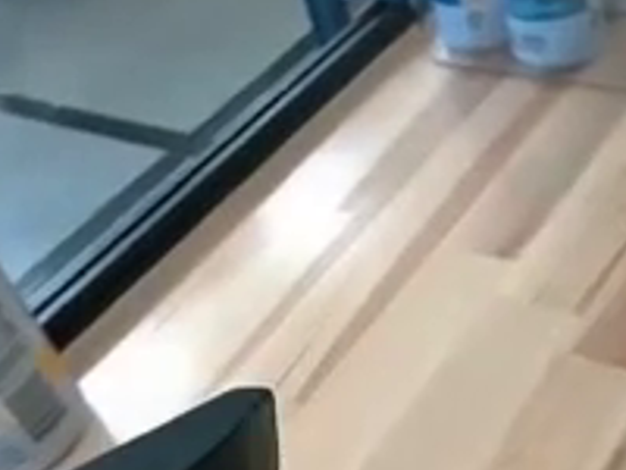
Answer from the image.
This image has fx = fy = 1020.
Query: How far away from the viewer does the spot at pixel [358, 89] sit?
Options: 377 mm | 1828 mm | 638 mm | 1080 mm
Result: 638 mm
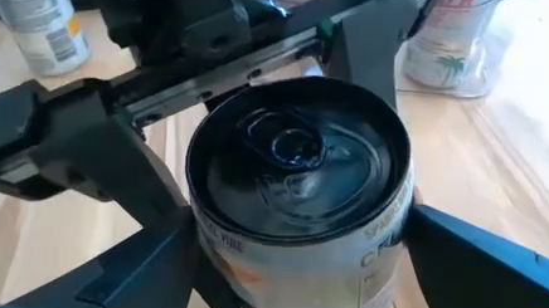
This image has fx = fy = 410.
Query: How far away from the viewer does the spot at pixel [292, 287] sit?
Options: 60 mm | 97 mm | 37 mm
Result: 97 mm
